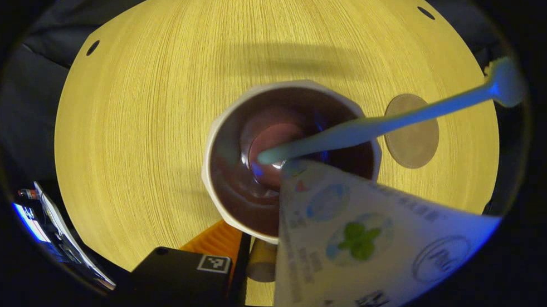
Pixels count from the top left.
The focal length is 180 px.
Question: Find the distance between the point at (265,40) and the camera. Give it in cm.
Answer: 24.4 cm.

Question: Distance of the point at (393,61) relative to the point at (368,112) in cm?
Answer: 16.5 cm.

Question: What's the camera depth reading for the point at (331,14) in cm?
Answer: 24.4 cm.

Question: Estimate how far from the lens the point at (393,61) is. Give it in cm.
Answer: 25.7 cm.

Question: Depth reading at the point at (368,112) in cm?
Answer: 25.3 cm.

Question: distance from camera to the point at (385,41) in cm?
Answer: 25.3 cm.

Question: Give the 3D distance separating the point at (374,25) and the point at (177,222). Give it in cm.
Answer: 60.2 cm.

